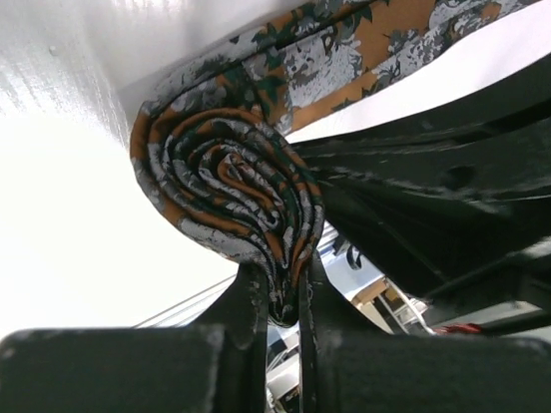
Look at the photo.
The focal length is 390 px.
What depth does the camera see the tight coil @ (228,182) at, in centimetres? 12.2 centimetres
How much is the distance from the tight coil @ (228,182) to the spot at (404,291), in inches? 3.0 inches
